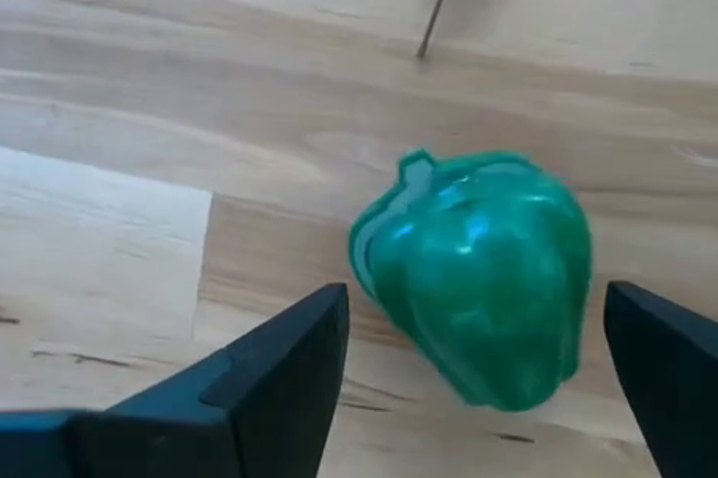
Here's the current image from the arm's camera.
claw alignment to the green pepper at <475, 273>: left: 3 millimetres, up: 14 millimetres
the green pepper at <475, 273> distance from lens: 93 millimetres
